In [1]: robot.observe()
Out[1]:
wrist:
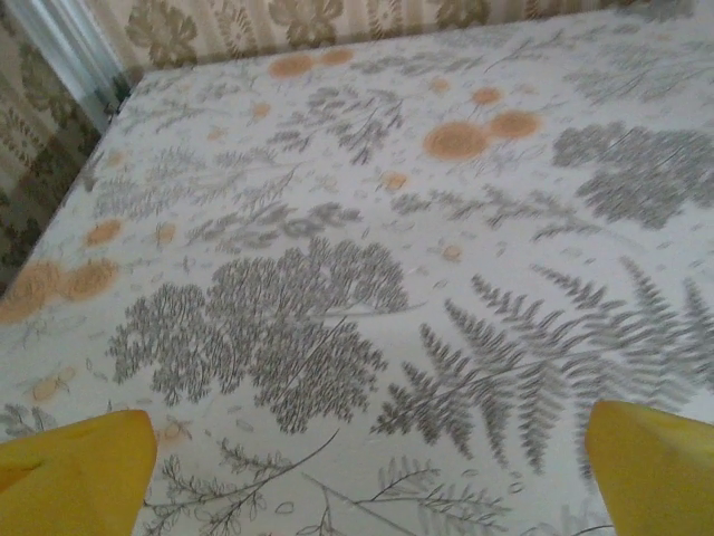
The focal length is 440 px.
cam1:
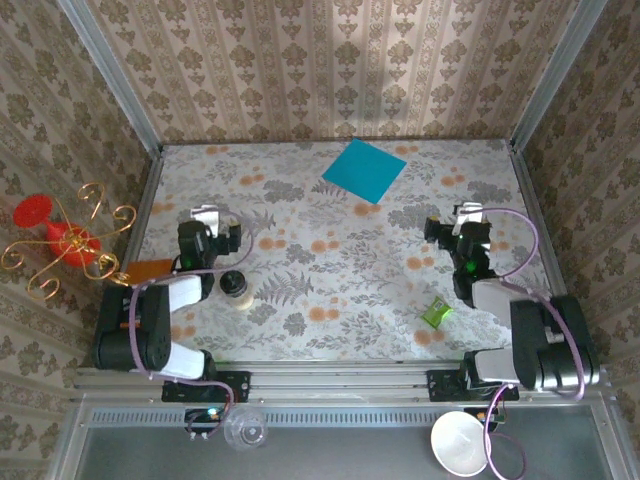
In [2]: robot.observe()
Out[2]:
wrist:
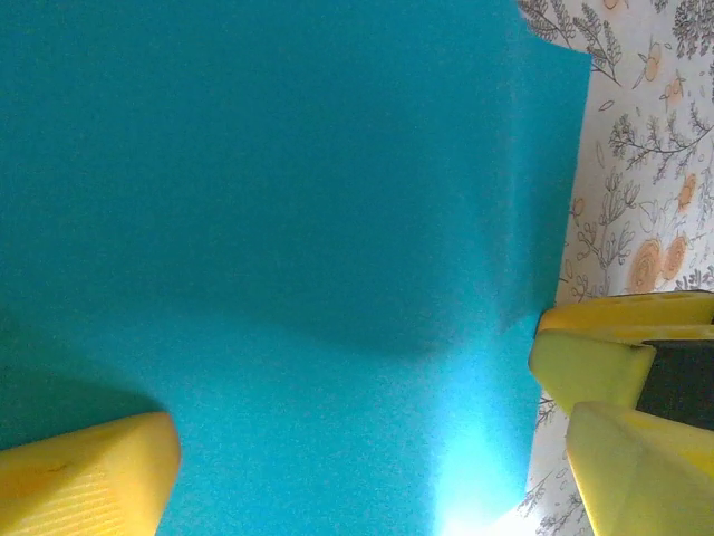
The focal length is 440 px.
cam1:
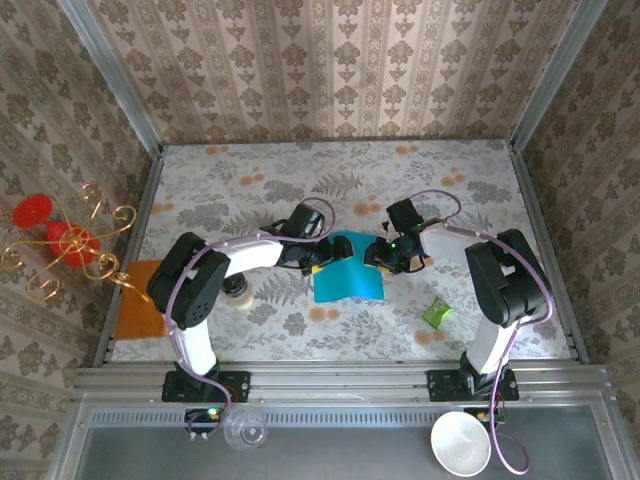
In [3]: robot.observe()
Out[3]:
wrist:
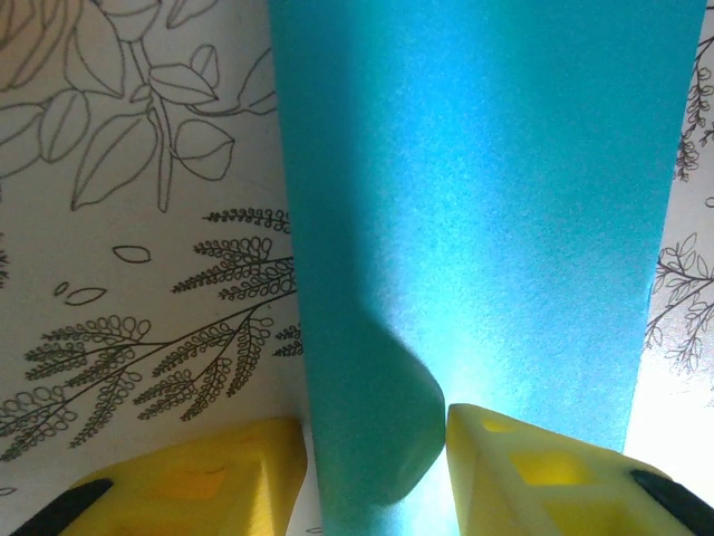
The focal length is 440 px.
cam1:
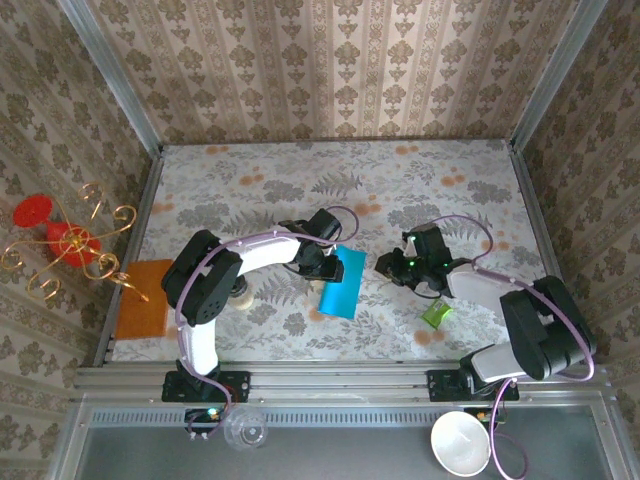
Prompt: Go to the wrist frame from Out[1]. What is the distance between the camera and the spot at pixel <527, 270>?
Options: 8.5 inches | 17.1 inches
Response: 8.5 inches

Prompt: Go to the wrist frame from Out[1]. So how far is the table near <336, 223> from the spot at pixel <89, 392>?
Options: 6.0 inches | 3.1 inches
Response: 6.0 inches

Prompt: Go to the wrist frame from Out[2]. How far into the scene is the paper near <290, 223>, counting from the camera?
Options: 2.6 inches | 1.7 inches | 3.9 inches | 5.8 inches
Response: 3.9 inches

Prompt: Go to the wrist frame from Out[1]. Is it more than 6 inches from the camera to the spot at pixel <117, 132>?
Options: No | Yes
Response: Yes

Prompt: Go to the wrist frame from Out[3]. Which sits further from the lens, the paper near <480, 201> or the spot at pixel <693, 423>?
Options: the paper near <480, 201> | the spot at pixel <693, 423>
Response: the spot at pixel <693, 423>

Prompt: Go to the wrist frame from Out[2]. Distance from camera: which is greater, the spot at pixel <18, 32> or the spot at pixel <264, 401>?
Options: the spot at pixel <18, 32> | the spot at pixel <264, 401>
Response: the spot at pixel <264, 401>

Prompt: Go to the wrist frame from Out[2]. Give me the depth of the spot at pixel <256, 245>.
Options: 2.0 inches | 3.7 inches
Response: 3.7 inches

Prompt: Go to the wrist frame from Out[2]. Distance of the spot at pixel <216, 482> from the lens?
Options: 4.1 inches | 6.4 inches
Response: 4.1 inches

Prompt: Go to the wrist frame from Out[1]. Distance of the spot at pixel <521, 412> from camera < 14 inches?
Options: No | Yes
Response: Yes

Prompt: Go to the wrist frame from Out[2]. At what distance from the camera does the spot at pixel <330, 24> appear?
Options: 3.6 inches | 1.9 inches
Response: 3.6 inches

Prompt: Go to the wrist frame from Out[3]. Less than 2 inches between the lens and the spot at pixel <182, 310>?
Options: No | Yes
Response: No

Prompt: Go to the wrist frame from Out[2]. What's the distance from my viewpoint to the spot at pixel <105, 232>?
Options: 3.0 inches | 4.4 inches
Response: 3.0 inches

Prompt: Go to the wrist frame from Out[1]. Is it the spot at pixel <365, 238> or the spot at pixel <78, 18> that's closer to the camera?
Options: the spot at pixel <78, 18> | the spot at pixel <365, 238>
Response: the spot at pixel <365, 238>

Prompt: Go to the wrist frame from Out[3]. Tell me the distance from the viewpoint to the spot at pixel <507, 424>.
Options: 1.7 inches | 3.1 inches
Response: 3.1 inches

